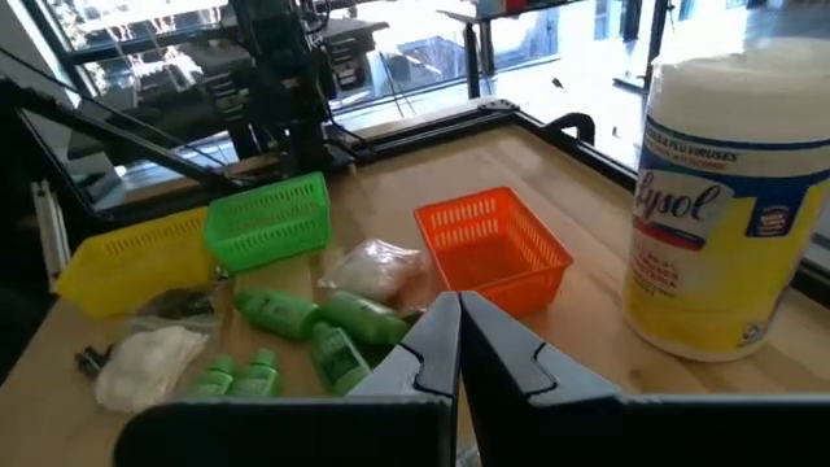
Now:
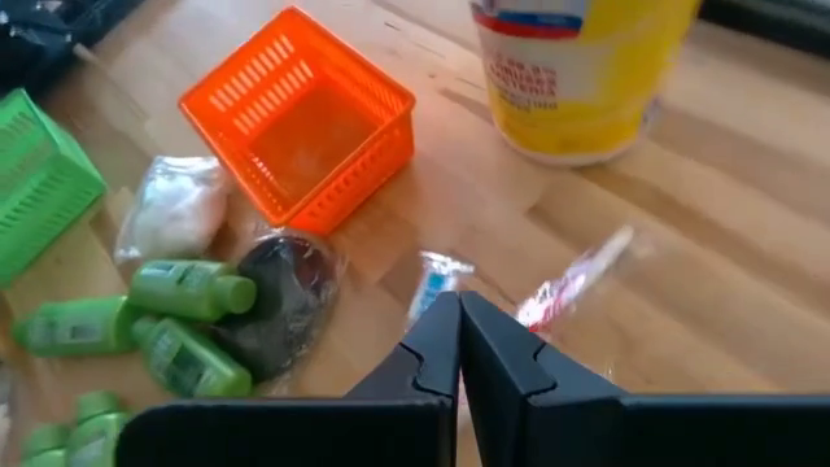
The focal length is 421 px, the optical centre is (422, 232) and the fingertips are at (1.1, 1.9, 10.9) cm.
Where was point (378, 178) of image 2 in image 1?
[518, 307]
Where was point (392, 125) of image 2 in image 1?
[551, 270]
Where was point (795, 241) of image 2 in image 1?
out of view
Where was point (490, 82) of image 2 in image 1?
[630, 270]
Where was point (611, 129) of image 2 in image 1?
[716, 332]
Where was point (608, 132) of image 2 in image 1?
[713, 335]
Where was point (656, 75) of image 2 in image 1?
[760, 301]
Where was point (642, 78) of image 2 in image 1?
[748, 297]
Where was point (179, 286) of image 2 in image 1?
[361, 310]
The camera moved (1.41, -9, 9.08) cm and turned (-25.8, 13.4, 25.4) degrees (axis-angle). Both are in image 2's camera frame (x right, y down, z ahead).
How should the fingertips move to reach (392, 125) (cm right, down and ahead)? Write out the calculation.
Same point in image 1: (551, 270)
Lens distortion: small
Corrected for the turn = (551, 270) rotated by (25.8, -13.4, -25.4) degrees = (417, 40)
Parallax in y = 40 - 125 = -85 px
Pixels from centre = 40 - 232 = -192 px
Depth = (focal length * move down - pixels from centre * move ahead) / parallax = (421 * (-9) - (-192) * 9.08) / (-85) = (-3789 - (-1743.36)) / (-85) = -2045.64 / (-85) = 24.1 cm
Right of the camera = (x - centre x) * depth / focal length = (392 - 422) * 24.1 / 421 = -1.7 cm
Down from the camera = (y - centre y) * depth / focal length = (125 - 232) * 24.1 / 421 = -6.1 cm
Offset = (right, down, depth) - fingertips = (-1.7, -6.1, 24.1) - (1.1, 1.9, 10.9) = (-2.8, -8.0, 13.2) cm
Would closing now pinch that exact spot? no
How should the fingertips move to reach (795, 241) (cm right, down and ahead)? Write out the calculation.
Same point in image 1: out of view, so can't triangulate
Estimated depth ~ 21.2 cm
Right of the camera ~ 19.1 cm
Down from the camera ~ 0.5 cm
Offset = (right, down, depth) - fingertips = (19.1, 0.5, 21.2) - (1.1, 1.9, 10.9) = (18.0, -1.4, 10.3) cm
Would closing now pinch that exact spot? no
